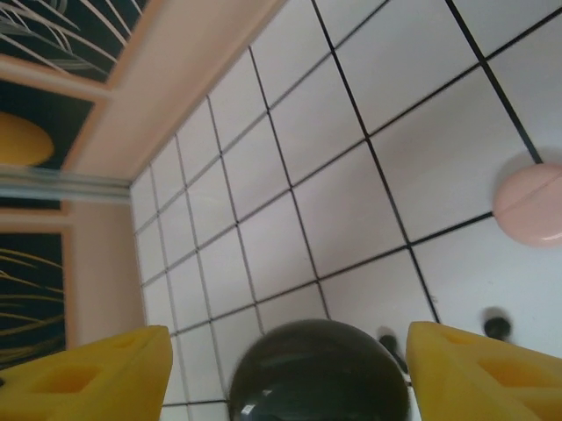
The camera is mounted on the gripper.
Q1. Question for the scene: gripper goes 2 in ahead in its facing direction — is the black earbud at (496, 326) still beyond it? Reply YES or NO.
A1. YES

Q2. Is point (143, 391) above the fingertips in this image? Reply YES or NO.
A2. NO

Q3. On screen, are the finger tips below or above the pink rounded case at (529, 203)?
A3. below

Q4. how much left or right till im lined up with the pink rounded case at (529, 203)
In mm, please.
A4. 143 mm right

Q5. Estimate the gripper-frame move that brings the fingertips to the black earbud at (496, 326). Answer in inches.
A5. 5.4 in right, 3.6 in down and 3.9 in forward

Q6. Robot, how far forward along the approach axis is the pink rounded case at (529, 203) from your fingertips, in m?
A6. 0.115 m

